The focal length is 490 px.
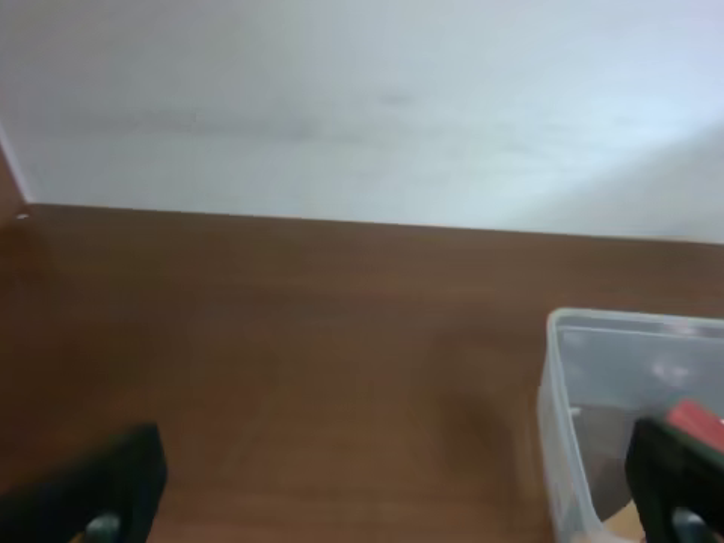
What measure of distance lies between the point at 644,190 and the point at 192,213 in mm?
602

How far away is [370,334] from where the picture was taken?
0.499 m

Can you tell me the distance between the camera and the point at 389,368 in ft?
1.518

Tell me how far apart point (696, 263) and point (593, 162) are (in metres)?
0.185

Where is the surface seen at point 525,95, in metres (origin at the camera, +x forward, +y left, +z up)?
(0.544, -0.187, 0.200)

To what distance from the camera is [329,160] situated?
2.066 ft

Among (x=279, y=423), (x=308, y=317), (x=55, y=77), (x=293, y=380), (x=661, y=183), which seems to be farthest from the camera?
(x=55, y=77)

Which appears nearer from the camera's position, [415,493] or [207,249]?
[415,493]

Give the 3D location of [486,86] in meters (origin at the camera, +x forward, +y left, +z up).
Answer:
(0.546, -0.142, 0.210)

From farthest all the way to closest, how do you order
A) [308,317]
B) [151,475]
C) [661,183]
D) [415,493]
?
[661,183]
[308,317]
[415,493]
[151,475]

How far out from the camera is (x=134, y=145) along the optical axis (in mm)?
656

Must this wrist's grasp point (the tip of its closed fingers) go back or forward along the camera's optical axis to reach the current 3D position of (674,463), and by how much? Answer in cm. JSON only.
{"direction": "back", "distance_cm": 1.9}

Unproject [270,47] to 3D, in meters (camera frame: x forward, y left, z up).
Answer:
(0.557, 0.101, 0.251)

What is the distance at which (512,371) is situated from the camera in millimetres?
454

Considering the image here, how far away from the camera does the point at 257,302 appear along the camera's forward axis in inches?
21.42

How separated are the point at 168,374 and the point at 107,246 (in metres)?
0.255

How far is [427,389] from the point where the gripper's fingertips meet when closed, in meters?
0.356

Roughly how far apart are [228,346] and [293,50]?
0.332m

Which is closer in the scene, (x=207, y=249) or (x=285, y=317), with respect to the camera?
(x=285, y=317)

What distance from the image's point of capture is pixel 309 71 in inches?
22.28

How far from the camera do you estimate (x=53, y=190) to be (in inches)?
28.25

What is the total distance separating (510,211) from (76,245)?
557 mm

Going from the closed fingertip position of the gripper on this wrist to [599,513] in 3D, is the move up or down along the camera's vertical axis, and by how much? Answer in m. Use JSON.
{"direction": "down", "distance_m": 0.143}

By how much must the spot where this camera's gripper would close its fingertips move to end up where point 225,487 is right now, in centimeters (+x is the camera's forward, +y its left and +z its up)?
(27.9, 10.8, -12.8)

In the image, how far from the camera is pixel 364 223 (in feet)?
2.200

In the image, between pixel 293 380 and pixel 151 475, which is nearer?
pixel 151 475

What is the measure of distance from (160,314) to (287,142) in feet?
0.836
